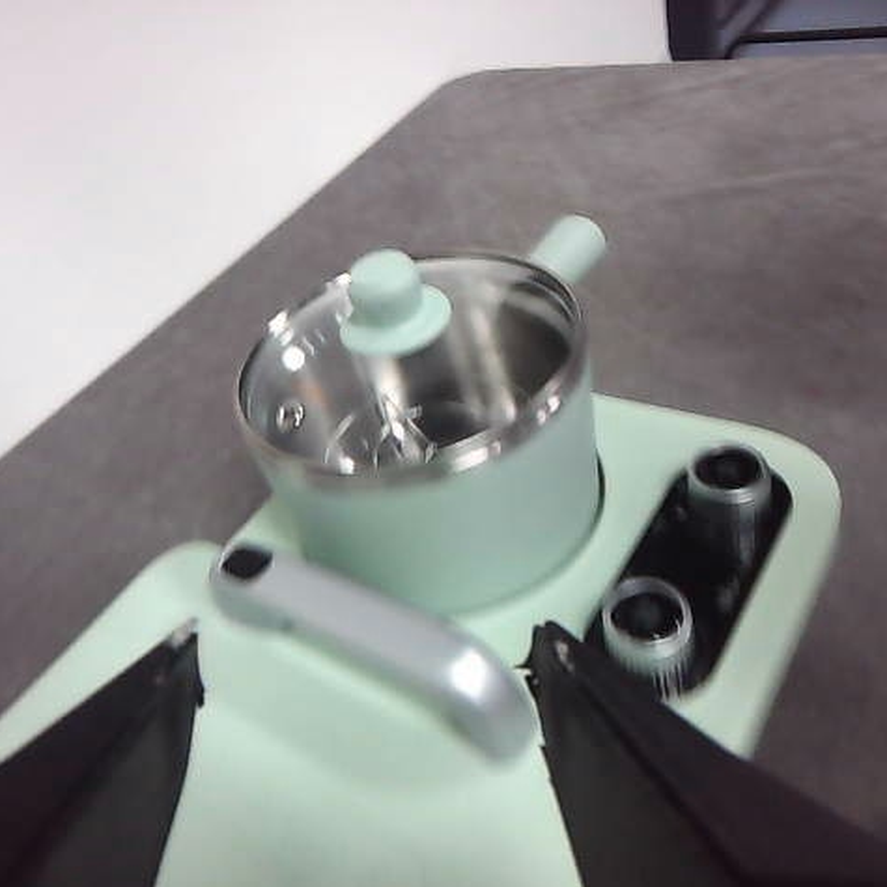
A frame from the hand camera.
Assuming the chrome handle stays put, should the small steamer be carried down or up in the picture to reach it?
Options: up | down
down
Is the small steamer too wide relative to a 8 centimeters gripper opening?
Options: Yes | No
Yes
